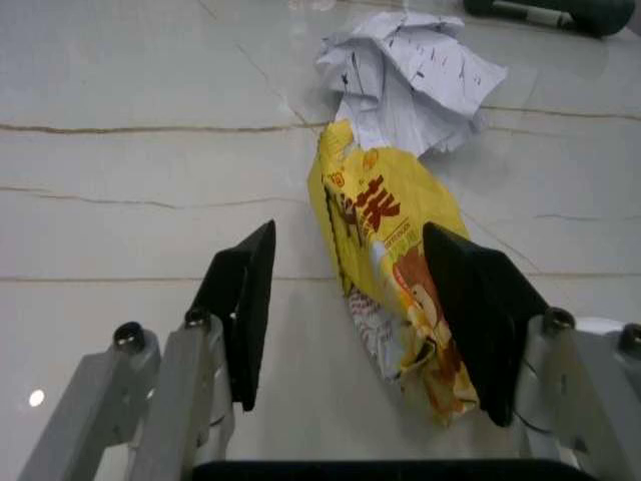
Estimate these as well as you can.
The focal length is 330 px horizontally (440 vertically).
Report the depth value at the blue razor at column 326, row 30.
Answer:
There isn't a blue razor in this view.
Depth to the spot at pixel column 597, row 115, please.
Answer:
10.8in.
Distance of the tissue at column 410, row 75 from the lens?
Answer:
7.1in.
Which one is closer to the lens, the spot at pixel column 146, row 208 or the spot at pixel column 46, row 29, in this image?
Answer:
The spot at pixel column 146, row 208.
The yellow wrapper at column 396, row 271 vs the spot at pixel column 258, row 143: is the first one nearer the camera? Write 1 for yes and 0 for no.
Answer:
1
